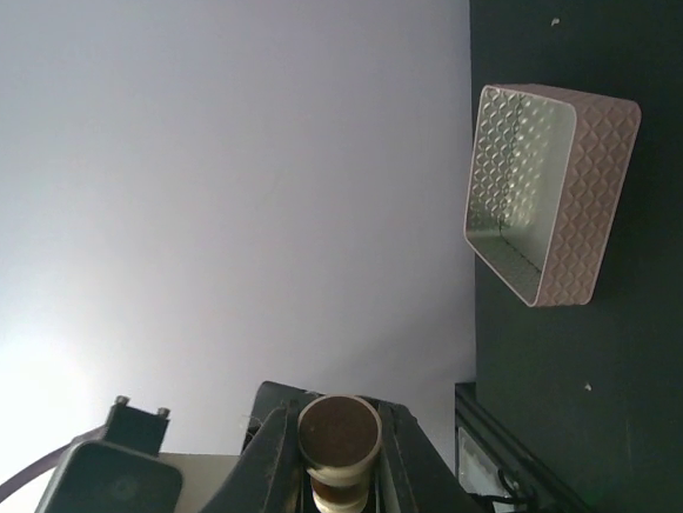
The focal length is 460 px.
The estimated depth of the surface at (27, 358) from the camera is 65.9cm.
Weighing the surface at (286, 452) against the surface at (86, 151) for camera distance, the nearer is the surface at (286, 452).
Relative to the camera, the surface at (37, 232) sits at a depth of 64.7cm.
